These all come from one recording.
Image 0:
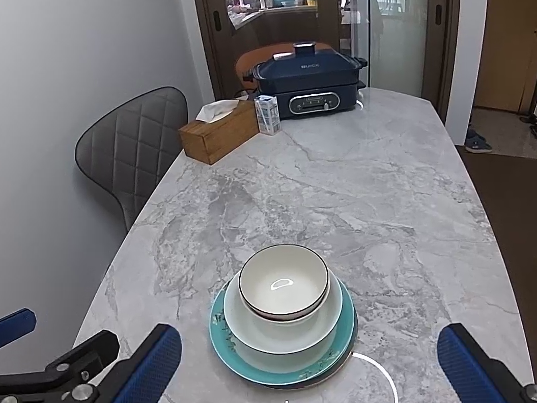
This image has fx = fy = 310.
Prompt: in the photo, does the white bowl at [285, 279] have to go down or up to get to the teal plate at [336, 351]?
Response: down

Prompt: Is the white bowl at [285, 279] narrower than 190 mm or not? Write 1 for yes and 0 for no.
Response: 1

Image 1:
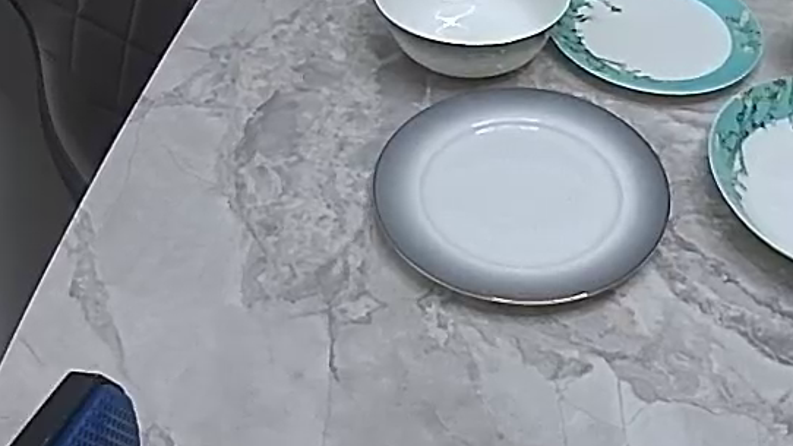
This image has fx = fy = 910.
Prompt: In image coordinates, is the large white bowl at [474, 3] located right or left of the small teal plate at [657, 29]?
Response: left

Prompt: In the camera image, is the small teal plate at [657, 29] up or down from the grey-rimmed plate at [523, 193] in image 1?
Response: up

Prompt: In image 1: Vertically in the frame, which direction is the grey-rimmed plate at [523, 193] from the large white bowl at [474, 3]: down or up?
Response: down

